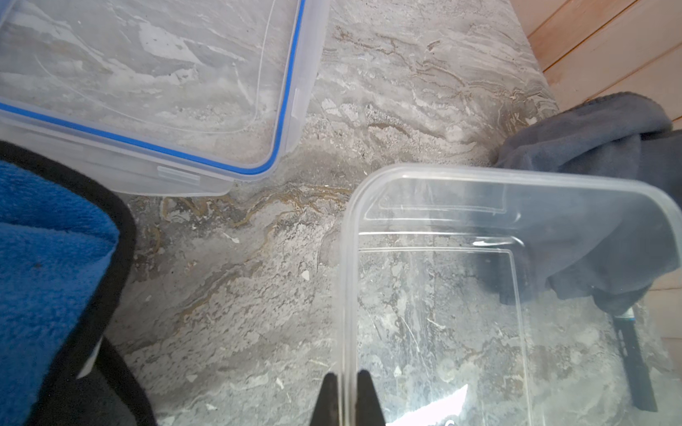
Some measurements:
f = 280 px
i need the depth for the spot at pixel column 196, row 114
[A] 9.3 cm
[B] 17.7 cm
Answer: [B]
From the viewpoint of this shot, is the spot at pixel column 89, row 306 under 20 cm away?
[A] No
[B] Yes
Answer: [B]
How far does the spot at pixel column 271, row 155 sit from the spot at pixel column 579, row 154?
[A] 42.2 cm
[B] 23.0 cm
[C] 77.3 cm
[D] 141.9 cm
Answer: [B]
